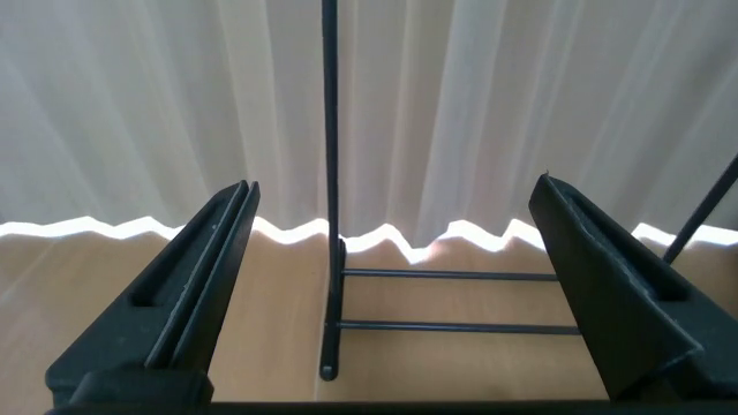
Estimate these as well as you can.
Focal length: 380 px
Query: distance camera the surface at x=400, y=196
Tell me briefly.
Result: The surface at x=400, y=196 has a depth from the camera of 1031 mm.
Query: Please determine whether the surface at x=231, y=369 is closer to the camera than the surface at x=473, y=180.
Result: yep
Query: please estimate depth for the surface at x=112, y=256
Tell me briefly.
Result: The surface at x=112, y=256 appears at a camera distance of 1072 mm.
